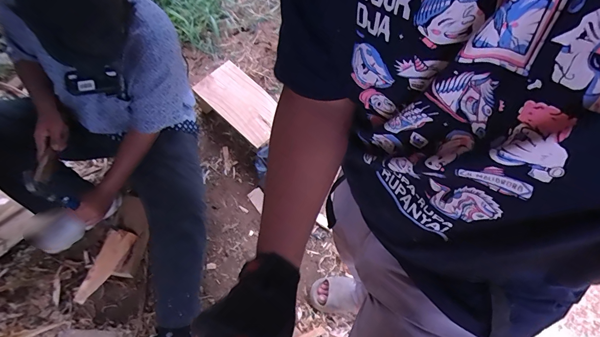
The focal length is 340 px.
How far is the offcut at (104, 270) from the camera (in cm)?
107.7
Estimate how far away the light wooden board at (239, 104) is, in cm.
131.4
